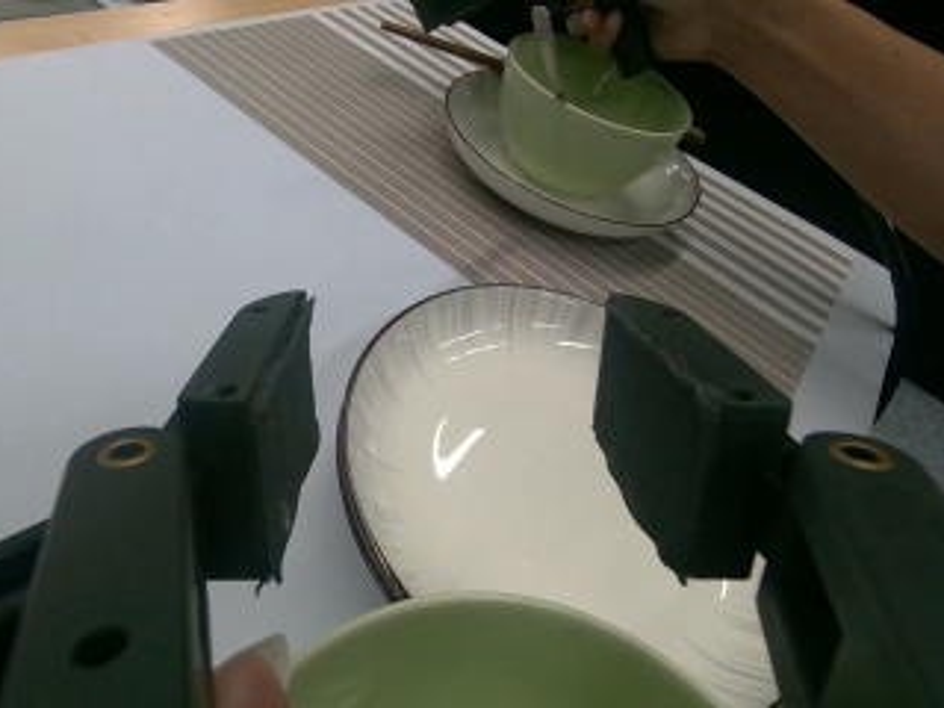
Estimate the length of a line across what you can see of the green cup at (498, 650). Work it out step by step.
True size: about 6.9 cm
Endpoints: (311, 650), (650, 650)
Apparent size = 650 - 311 = 339 px
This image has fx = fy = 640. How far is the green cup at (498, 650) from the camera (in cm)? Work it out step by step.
Distance from the camera = focal length * true size / apparent size = 640 * 6.9 / 339 = 13.0 cm
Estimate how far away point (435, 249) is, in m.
0.355
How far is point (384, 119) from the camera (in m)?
0.437
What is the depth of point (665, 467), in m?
0.086
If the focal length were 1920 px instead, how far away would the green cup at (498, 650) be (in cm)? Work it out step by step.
Distance from the camera = focal length * true size / apparent size = 1920 * 6.9 / 339 = 39.1 cm
